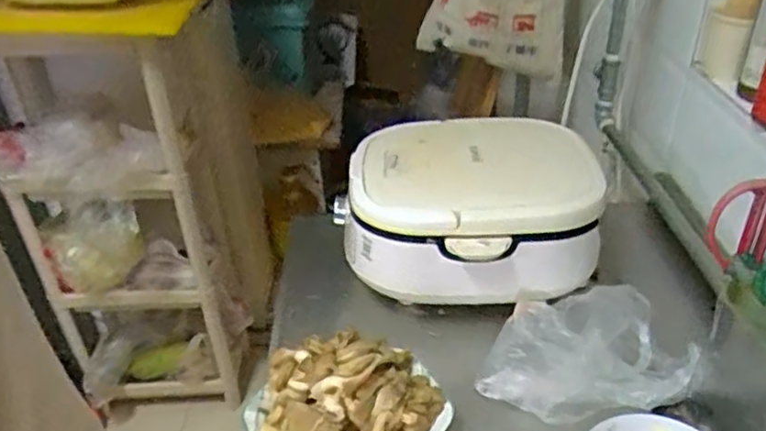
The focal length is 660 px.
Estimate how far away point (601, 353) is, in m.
0.721
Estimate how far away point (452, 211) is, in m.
0.783
